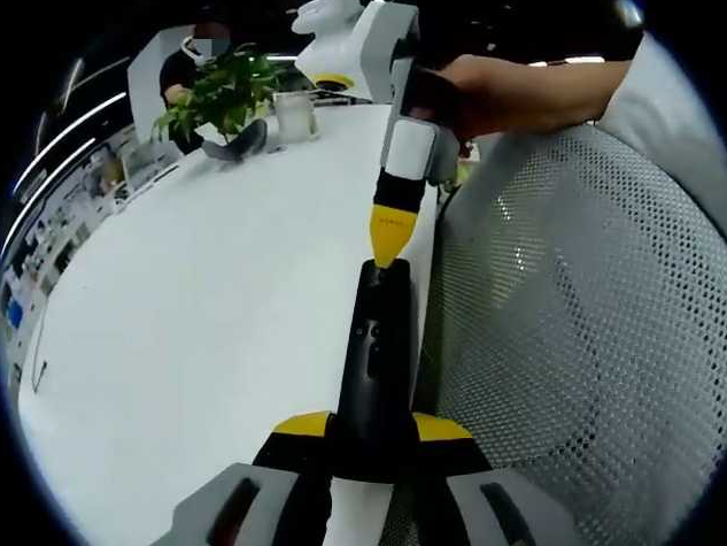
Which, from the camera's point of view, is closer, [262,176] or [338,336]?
[338,336]

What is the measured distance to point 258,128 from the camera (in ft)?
1.638

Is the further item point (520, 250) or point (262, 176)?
point (262, 176)

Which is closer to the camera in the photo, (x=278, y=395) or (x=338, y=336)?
(x=278, y=395)

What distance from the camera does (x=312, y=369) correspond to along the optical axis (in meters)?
0.142

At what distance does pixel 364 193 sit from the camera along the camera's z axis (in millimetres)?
301

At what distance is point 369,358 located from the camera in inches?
4.75

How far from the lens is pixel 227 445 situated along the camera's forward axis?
0.103 metres

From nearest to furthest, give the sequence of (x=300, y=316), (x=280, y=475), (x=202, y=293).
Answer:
(x=280, y=475) → (x=300, y=316) → (x=202, y=293)

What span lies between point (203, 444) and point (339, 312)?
138 millimetres

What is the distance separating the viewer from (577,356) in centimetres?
7.4

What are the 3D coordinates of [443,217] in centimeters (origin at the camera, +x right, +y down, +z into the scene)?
(8.7, -6.1, 25.1)

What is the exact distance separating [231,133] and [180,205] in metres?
0.272

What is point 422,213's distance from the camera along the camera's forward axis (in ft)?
0.859

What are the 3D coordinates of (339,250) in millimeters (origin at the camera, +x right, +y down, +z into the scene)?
(-22, -21, 223)

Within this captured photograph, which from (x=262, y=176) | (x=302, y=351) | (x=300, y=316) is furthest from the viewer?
(x=262, y=176)

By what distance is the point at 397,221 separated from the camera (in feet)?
0.447

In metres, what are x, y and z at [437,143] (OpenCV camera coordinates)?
(0.035, -0.065, 0.105)

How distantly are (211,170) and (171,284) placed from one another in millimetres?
421

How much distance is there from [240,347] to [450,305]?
16.3cm

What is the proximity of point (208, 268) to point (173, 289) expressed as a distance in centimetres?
4.8

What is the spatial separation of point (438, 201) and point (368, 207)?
0.298 feet

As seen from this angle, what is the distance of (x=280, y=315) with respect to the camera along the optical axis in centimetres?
17.4
